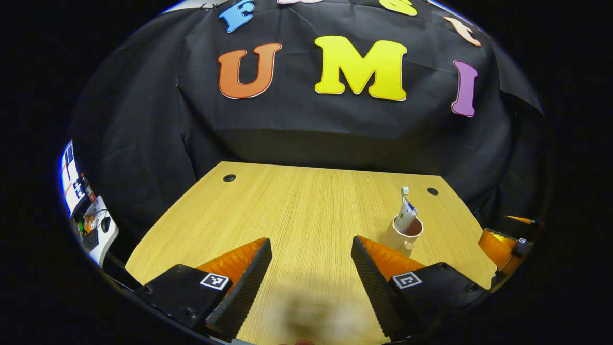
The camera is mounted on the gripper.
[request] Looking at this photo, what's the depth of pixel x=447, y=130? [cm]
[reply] 47.8 centimetres
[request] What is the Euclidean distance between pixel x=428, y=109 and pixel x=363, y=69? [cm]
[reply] 29.9 centimetres
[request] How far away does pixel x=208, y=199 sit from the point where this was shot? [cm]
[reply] 43.6 centimetres
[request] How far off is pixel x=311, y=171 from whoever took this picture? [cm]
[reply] 60.6 centimetres
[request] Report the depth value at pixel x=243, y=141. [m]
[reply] 0.604 metres
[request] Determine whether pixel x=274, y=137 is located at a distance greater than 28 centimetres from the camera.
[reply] yes
